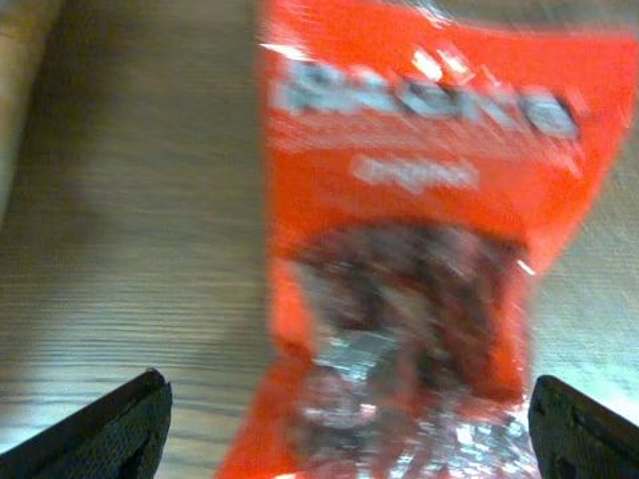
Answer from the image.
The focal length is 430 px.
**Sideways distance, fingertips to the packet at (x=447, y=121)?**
0.032 m right

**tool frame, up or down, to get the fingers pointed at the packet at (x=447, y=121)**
up

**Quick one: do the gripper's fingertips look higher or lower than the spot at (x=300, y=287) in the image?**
lower

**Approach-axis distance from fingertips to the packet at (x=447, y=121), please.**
roughly 0.070 m

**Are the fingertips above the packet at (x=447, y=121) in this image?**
no

